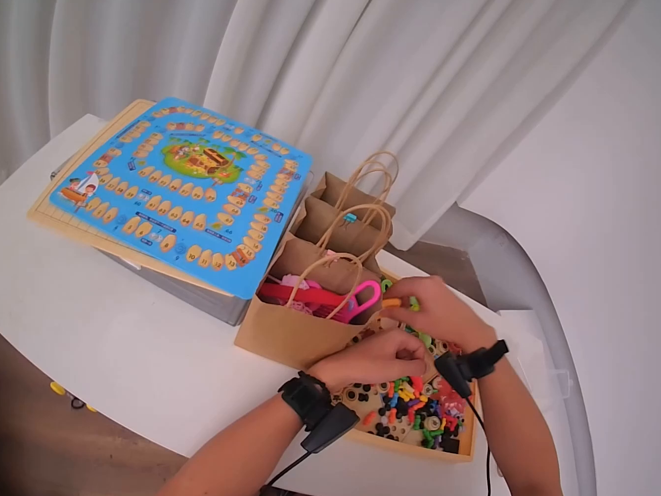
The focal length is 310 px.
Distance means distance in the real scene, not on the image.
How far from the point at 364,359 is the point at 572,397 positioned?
1592mm

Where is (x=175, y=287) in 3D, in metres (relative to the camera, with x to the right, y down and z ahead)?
(-0.202, 0.049, 0.359)

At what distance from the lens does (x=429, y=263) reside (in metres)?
1.619

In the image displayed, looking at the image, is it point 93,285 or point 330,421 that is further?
point 93,285

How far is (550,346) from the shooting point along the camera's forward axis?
4.217 ft

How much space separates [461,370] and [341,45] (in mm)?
698

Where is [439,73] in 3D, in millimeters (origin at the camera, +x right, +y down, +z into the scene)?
(288, -468, 677)

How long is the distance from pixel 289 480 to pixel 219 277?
0.281 m

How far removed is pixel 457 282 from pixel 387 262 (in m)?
1.167

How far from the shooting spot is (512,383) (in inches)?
11.69

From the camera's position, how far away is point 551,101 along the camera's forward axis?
786 mm

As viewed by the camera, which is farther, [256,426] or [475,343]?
[475,343]

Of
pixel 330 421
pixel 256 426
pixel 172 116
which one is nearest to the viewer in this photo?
pixel 256 426

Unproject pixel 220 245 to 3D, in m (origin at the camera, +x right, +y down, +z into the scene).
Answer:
(-0.118, -0.004, 0.312)

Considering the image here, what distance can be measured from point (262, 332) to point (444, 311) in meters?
0.234

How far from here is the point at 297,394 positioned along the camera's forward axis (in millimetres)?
297

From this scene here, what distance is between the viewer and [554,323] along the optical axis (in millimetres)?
1278

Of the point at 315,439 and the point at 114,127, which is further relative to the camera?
the point at 114,127

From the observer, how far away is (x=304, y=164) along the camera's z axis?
0.462 meters

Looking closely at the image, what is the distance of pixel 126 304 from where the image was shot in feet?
1.145

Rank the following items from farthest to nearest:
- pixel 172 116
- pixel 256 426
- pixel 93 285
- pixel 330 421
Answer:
pixel 172 116, pixel 93 285, pixel 330 421, pixel 256 426

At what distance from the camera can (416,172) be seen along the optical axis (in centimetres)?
93.0

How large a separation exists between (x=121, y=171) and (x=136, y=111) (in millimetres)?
158
